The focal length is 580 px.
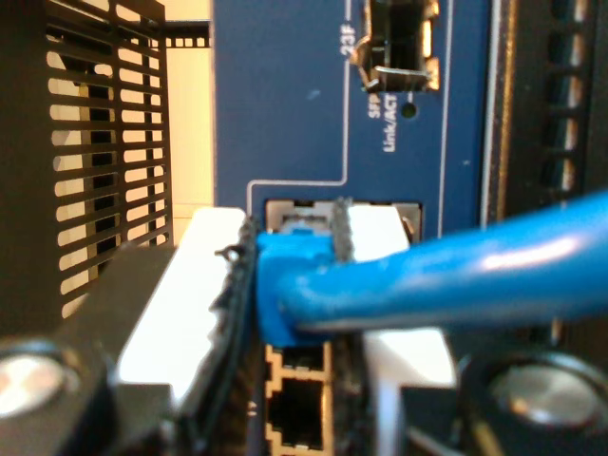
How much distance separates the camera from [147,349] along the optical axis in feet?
0.221

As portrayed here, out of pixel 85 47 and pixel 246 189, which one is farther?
pixel 85 47

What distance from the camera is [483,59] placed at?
90mm

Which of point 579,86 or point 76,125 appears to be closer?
point 579,86

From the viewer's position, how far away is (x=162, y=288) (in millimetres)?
79

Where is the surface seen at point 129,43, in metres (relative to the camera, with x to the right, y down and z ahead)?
(-0.129, -0.130, 0.415)

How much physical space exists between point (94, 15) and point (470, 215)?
334 millimetres

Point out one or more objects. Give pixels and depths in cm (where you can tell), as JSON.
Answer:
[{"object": "port", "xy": [305, 214], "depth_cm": 9.7}, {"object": "blue switch", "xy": [285, 94], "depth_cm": 9.4}, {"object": "black vented panel", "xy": [95, 161], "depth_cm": 36.7}, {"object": "blue cable", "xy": [456, 275]}]

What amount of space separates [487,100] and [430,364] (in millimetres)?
45

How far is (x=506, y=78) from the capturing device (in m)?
0.081

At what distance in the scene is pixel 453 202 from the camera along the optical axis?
0.094 metres

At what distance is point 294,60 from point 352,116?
1.3 cm

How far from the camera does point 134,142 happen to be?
0.432m

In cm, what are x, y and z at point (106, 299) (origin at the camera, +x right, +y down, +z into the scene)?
(-2.7, 1.0, 7.6)

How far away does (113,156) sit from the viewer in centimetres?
39.3

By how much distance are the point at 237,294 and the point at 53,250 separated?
27.7 centimetres

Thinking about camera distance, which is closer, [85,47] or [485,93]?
[485,93]

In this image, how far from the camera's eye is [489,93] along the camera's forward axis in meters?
0.089
